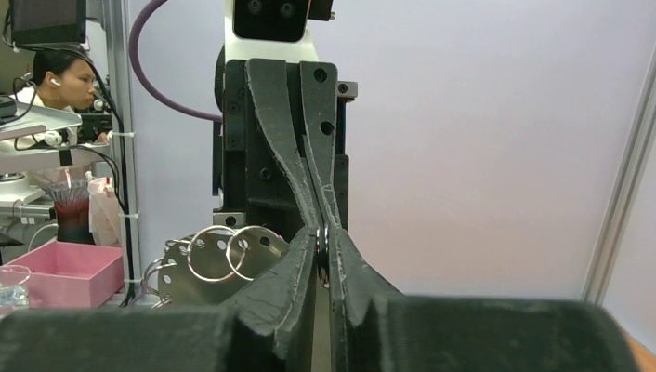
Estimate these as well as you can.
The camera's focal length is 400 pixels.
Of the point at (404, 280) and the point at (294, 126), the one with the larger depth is the point at (404, 280).
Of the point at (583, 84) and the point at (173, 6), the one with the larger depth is the point at (583, 84).
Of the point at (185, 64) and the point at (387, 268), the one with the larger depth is the point at (387, 268).
